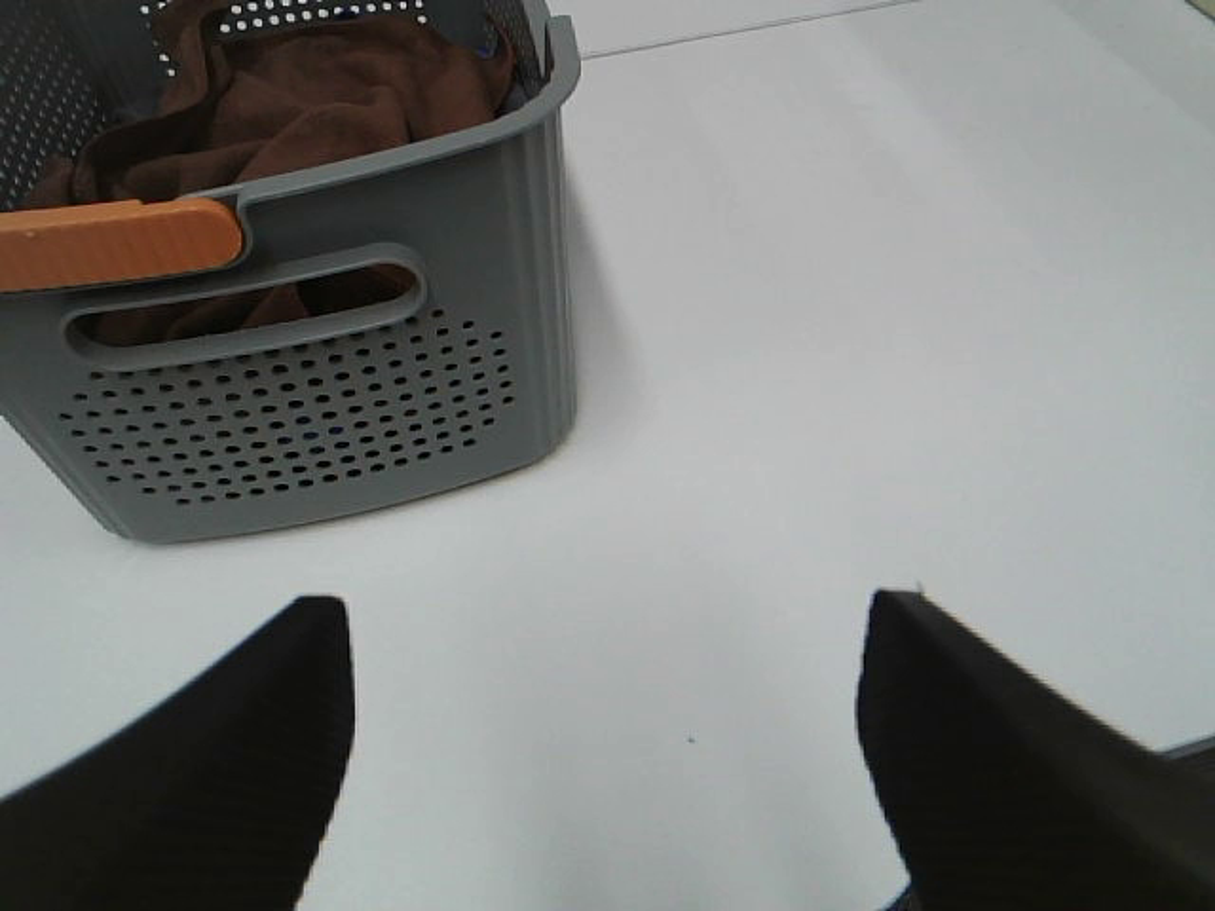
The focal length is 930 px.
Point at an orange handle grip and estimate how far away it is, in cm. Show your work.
Position in the image: (116, 241)
Edge pixels: (115, 201), (123, 282)
Apparent span = sqrt((123 - 115)^2 + (282 - 201)^2) = 81 px
Physical span ≈ 2.5 cm
Depth = focal length * physical span / apparent span = 930 * 2.5 / 81 = 28.7 cm
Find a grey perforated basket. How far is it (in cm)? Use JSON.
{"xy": [325, 409], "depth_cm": 37.8}
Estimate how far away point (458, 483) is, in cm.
44.3
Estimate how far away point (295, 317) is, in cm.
35.6
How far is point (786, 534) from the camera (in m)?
0.43
